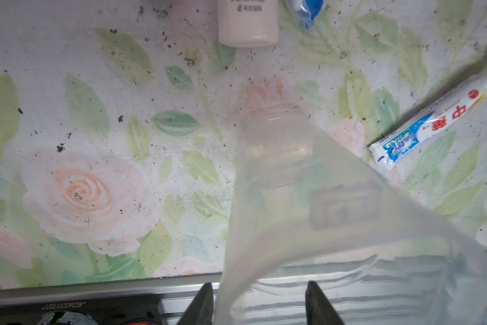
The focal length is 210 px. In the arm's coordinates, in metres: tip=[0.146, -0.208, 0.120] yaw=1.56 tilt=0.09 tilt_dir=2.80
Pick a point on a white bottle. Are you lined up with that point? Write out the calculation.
White bottle: pixel (248, 10)
Spot straight below the gripper: (258, 187)
Error right in the picture: about -0.005 m
Error up in the picture: about 0.121 m
Picture right, in the arm's axes = (cos(yaw), sin(yaw)) = (cos(1.56), sin(1.56)) = (0.011, 1.000)
Picture up, in the arm's axes = (-sin(yaw), cos(yaw)) = (-1.000, 0.011)
Move = error right * picture right + error up * picture up = -0.005 * (0.011, 1.000) + 0.121 * (-1.000, 0.011) = (-0.121, -0.004) m
Goal = tip + move = (0.146, -0.208) + (-0.121, -0.004) = (0.025, -0.212) m
Length of the move = sqrt((-0.121)^2 + (-0.004)^2) = 0.121 m
Lined up (within 0.02 m)? 0.121 >= 0.02, so no
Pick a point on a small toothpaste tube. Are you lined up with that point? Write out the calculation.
Small toothpaste tube: pixel (444, 111)
Spot straight below the gripper: (258, 187)
Error right in the picture: about 0.144 m
Error up in the picture: about 0.064 m
Picture right, in the arm's axes = (cos(yaw), sin(yaw)) = (cos(1.56), sin(1.56)) = (0.011, 1.000)
Picture up, in the arm's axes = (-sin(yaw), cos(yaw)) = (-1.000, 0.011)
Move = error right * picture right + error up * picture up = 0.144 * (0.011, 1.000) + 0.064 * (-1.000, 0.011) = (-0.062, 0.145) m
Goal = tip + move = (0.146, -0.208) + (-0.062, 0.145) = (0.084, -0.063) m
Length of the move = sqrt((-0.062)^2 + 0.145^2) = 0.158 m
Lined up (within 0.02 m)? 0.158 >= 0.02, so no
